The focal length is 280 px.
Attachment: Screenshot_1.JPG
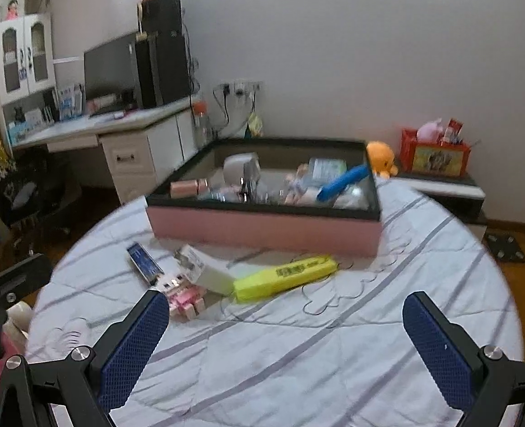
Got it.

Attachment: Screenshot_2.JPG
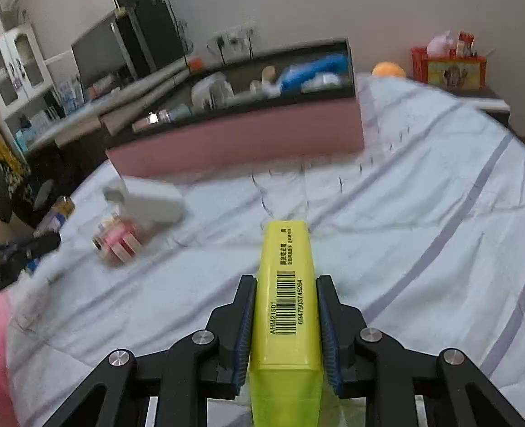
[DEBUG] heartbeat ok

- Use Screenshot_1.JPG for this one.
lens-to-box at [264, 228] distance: 306 millimeters
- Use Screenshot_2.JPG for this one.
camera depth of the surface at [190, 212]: 222 millimeters
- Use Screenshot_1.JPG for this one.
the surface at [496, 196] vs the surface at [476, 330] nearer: the surface at [476, 330]
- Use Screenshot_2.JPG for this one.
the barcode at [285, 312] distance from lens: 97 millimeters
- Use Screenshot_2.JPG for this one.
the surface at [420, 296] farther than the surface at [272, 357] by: 27 millimeters
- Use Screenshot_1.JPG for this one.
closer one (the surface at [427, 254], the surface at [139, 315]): the surface at [139, 315]
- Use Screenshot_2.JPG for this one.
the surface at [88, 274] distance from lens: 201 millimeters
